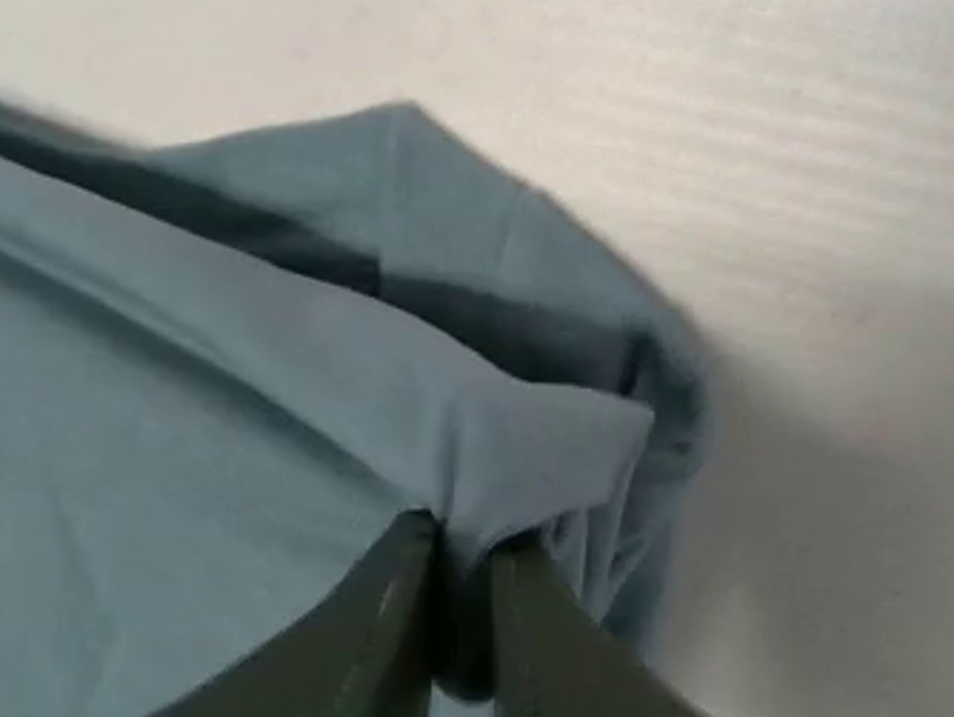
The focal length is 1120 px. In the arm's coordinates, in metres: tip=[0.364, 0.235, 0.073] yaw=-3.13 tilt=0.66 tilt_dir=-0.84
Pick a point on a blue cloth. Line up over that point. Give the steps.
Blue cloth: at (44, 412)
Going straight down, the gripper lands at: (619, 405)
Error right in the picture ≈ -0.129 m
Error up in the picture ≈ -0.022 m
Picture right, in the arm's axes = (cos(yaw), sin(yaw)) = (cos(-3.13), sin(-3.13)) = (-1.000, -0.012)
Picture up, in the arm's axes = (-sin(yaw), cos(yaw)) = (0.012, -1.000)
Move = error right × picture right + error up × picture up = -0.129 × (-1.000, -0.012) + (-0.022) × (0.012, -1.000) = (0.129, 0.024) m
Goal = tip + move = (0.364, 0.235) + (0.129, 0.024) = (0.493, 0.259) m
Length of the move = √(0.129² + 0.024²) = 0.131 m
Lined up before the move (within 0.02 m)? 0.131 ≥ 0.02, so no
